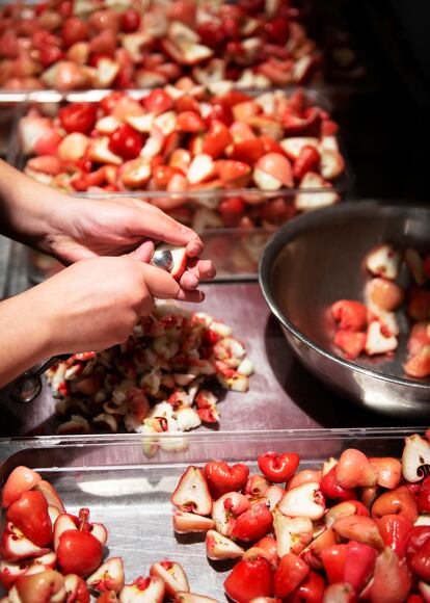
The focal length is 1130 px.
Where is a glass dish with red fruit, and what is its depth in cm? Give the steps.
Location: (188, 152)
Edges: (14, 136), (347, 167)
Apparent size = sqrt((347 - 14)^2 + (167 - 136)^2) = 334 px
Real size ≈ 42.3 cm
Depth = focal length * real size / apparent size = 1130 * 42.3 / 334 = 143.1 cm
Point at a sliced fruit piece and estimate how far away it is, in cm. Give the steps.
Location: (192, 493)
Edges: (188, 467), (197, 514)
Apparent size = sqrt((197 - 188)^2 + (514 - 467)^2) = 48 px
Real size ≈ 4.6 cm
Depth = focal length * real size / apparent size = 1130 * 4.6 / 48 = 108.3 cm
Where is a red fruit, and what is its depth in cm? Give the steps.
Location: (31, 517)
Edges: (22, 495), (45, 545)
Apparent size = sqrt((45 - 22)^2 + (545 - 495)^2) = 55 px
Real size ≈ 5.0 cm
Depth = focal length * real size / apparent size = 1130 * 5.0 / 55 = 102.7 cm
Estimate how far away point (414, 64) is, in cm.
175.2
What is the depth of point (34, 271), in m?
1.407
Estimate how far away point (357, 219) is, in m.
1.370
